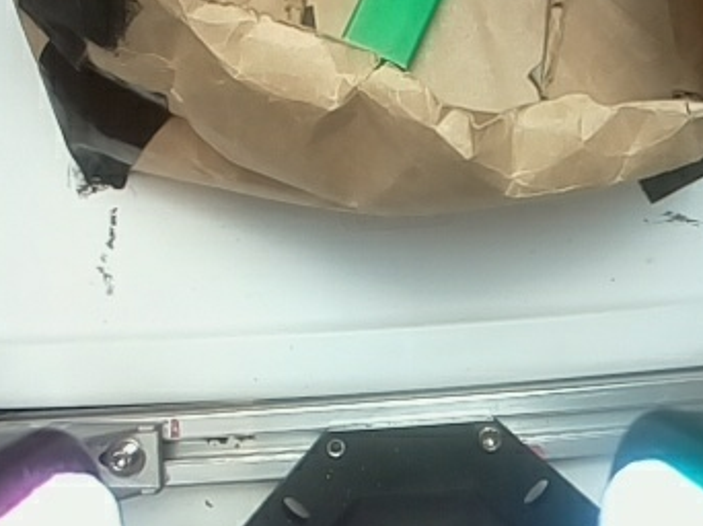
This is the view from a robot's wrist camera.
Q: Which of the spot at pixel (251, 58) or the spot at pixel (389, 381) is the shorter distance from the camera?
a. the spot at pixel (251, 58) b. the spot at pixel (389, 381)
A: a.
Q: The spot at pixel (449, 292) — depth?
a. 0.274 m b. 0.429 m
A: a.
Q: From the camera, how far is the spot at pixel (116, 202)?
a. 0.272 m b. 0.167 m c. 0.063 m d. 0.103 m
A: a.
Q: I want to know how far the spot at pixel (140, 327) is from the camera.
a. 0.271 m b. 0.467 m
A: a.
Q: Find the distance between the spot at pixel (687, 280) and the camera.
a. 0.439 m b. 0.276 m
A: b.
Q: Kindly provide the distance between the spot at pixel (687, 280) and the spot at pixel (140, 327).
a. 0.429 m b. 0.826 m c. 1.591 m d. 0.223 m
A: d.
Q: The spot at pixel (251, 58) and the spot at pixel (449, 292): distance?
a. 0.138 m b. 0.099 m
A: a.
Q: Estimate the true distance between the spot at pixel (116, 202) and the spot at pixel (389, 381).
a. 0.250 m b. 0.069 m c. 0.132 m d. 0.036 m
A: c.
